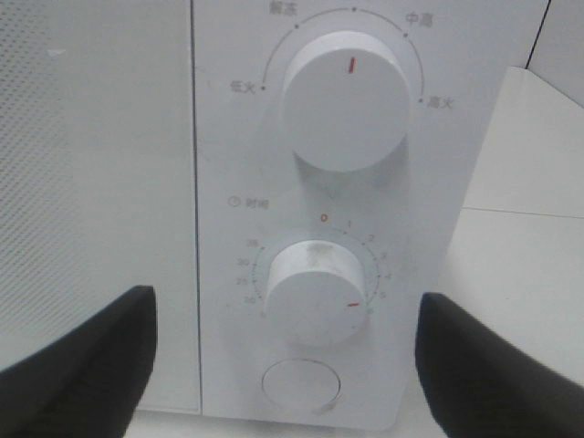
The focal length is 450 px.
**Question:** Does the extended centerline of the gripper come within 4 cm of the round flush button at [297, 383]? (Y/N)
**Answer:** N

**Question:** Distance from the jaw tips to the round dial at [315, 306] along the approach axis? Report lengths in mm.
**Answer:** 36 mm

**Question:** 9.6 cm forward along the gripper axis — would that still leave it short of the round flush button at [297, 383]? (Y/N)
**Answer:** N

